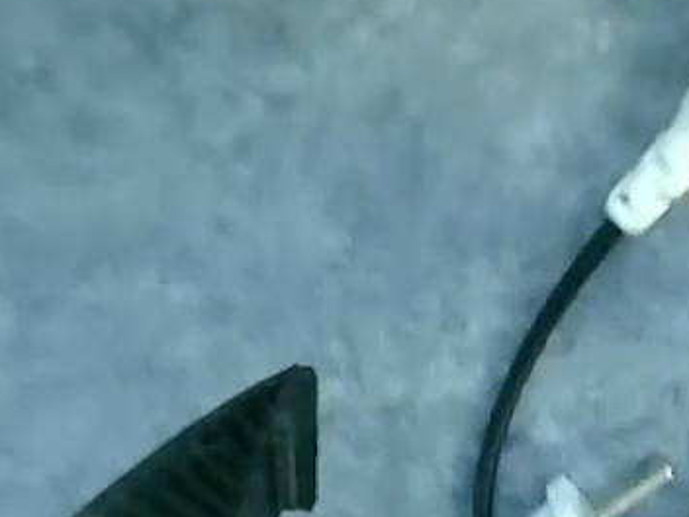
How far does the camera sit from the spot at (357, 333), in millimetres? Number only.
154
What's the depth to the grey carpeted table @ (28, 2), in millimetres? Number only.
152
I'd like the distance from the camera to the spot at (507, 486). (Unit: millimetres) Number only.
154
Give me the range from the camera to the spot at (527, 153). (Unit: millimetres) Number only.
140
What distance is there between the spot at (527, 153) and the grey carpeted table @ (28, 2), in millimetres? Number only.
88
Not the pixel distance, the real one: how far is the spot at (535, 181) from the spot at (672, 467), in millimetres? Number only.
53
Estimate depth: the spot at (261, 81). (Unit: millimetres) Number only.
146
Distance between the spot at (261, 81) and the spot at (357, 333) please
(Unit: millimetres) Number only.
46
